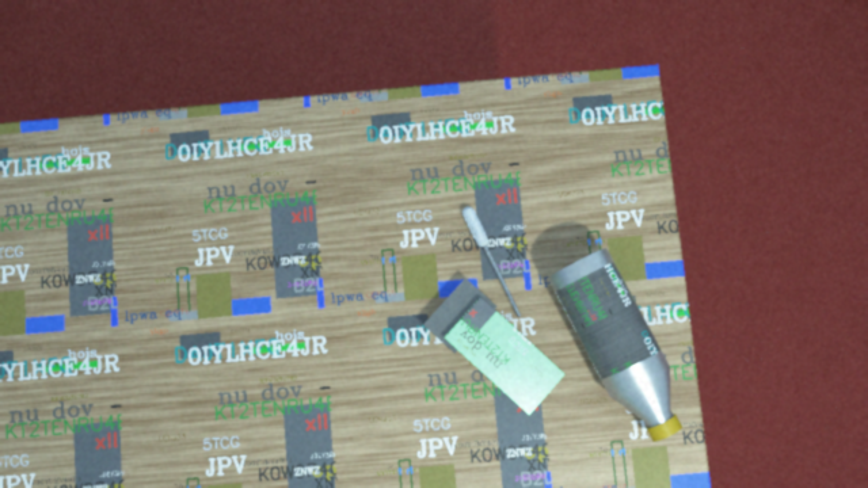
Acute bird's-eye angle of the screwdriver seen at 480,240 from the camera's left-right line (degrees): 64
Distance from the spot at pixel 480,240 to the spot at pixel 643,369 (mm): 195
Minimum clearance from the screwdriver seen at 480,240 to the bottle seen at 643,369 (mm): 39
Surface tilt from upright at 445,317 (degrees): 90
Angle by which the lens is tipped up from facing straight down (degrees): 8
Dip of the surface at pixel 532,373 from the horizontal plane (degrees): 10
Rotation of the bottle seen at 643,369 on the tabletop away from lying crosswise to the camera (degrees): 63
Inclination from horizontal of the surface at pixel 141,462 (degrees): 0
